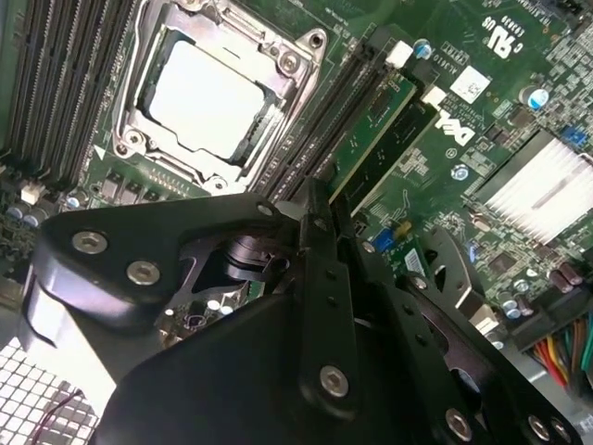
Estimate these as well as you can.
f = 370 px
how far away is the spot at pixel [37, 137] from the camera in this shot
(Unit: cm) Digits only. 18.4
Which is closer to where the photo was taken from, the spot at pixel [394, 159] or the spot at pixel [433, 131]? spot at pixel [394, 159]
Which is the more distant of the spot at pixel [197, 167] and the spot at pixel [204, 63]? spot at pixel [197, 167]
